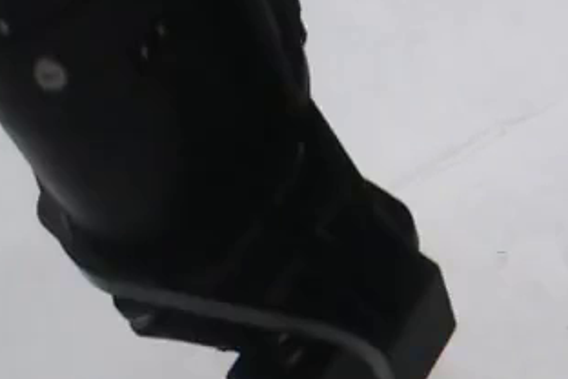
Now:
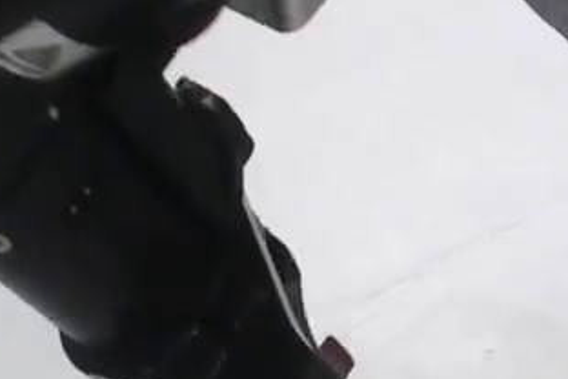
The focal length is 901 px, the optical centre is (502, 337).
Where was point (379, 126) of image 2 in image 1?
[372, 15]
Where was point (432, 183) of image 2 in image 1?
[432, 74]
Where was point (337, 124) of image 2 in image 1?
[327, 15]
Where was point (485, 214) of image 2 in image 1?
[490, 105]
